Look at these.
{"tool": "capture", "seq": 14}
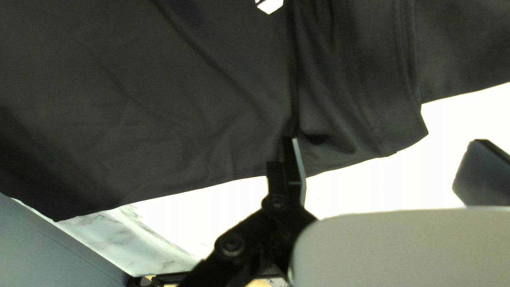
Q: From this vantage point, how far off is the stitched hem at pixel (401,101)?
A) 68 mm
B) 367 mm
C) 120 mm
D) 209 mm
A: D)
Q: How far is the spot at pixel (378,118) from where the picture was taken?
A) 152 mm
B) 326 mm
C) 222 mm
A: C)
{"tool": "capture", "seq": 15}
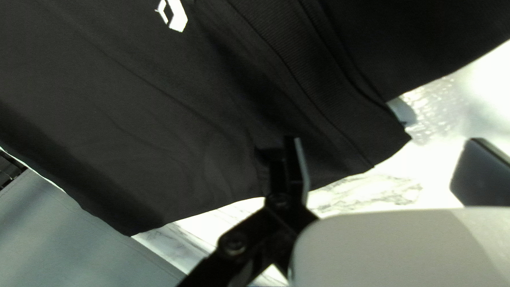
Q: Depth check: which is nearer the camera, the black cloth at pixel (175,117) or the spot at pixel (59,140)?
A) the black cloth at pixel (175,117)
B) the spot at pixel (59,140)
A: A)
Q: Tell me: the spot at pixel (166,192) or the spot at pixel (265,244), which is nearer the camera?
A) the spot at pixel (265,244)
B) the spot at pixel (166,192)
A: A)
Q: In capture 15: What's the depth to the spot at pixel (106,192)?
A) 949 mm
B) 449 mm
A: B)
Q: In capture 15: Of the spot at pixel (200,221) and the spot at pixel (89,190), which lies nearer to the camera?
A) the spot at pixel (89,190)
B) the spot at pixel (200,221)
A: B)
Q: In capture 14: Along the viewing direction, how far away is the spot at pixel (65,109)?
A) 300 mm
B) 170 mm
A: A)
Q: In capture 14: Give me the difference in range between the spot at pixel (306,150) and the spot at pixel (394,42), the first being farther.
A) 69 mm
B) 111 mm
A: A)
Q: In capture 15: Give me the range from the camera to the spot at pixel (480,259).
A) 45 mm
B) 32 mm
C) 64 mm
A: C)
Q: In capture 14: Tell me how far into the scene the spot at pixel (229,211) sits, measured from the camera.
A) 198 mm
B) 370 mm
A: B)
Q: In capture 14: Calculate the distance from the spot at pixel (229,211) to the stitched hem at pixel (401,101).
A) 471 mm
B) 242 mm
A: B)
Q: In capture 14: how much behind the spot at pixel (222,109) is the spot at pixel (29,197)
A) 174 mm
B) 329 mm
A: A)
